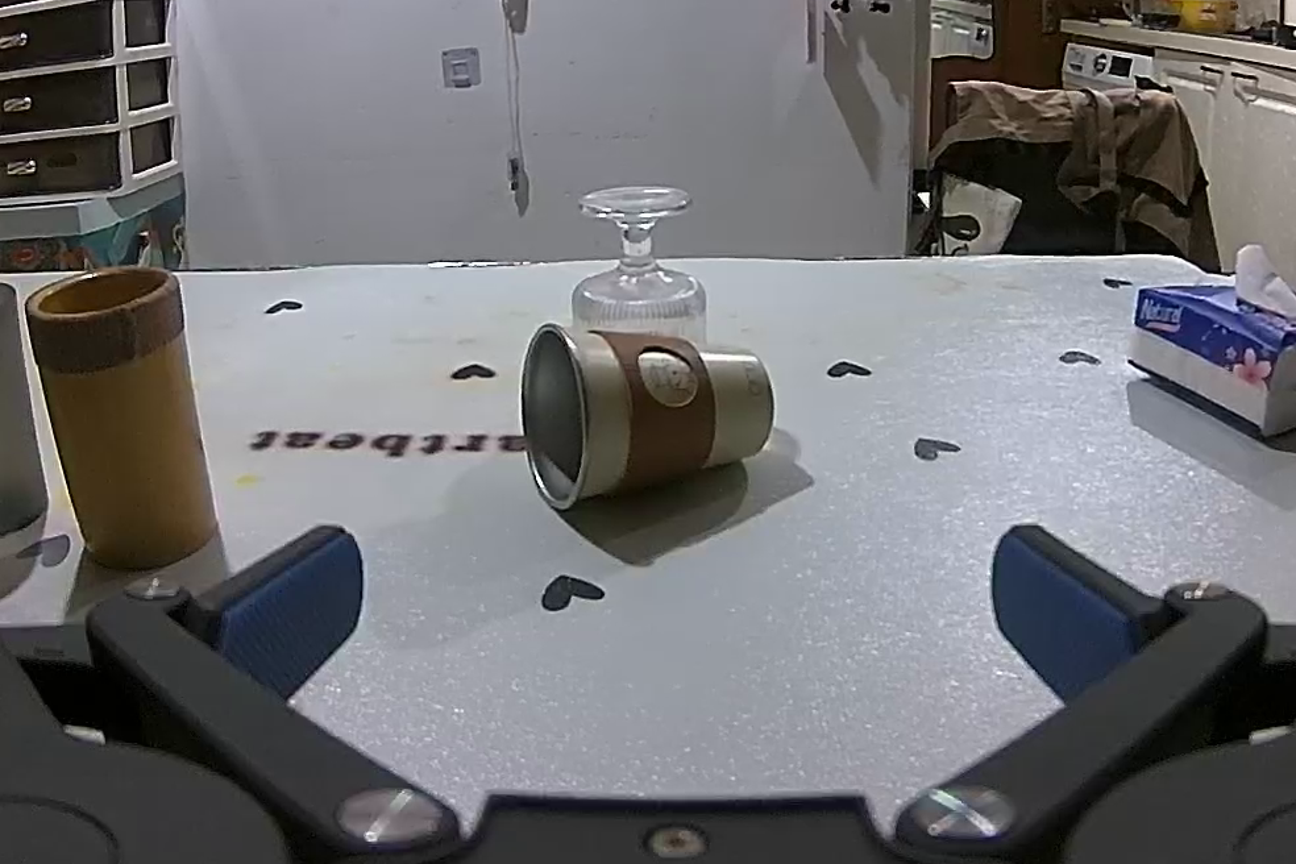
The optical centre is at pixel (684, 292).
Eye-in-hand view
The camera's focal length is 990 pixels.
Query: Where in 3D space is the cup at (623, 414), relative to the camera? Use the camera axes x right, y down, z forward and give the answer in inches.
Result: -1.1, 2.0, 16.7
